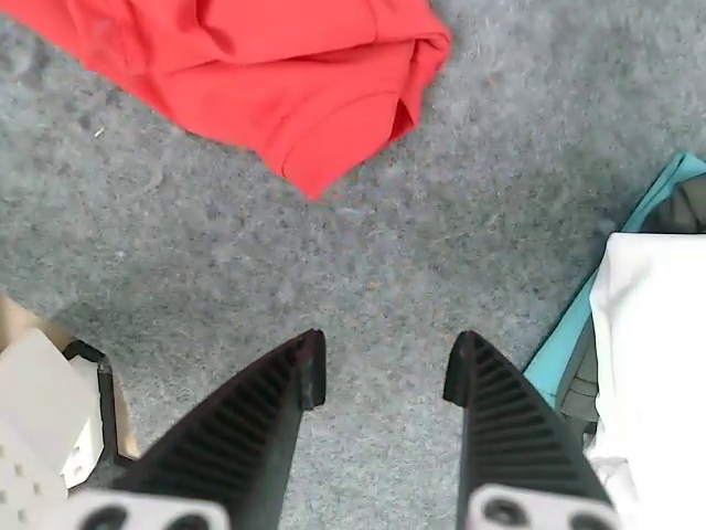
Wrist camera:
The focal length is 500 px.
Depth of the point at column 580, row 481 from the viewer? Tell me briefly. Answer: Estimated at 8.2cm.
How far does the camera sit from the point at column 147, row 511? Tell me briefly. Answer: About 7.2cm from the camera.
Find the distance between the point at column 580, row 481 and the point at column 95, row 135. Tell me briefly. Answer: approx 19.9cm
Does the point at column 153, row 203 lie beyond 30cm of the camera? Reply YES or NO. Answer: NO
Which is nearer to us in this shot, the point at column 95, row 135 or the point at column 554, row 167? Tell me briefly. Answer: The point at column 95, row 135 is closest.
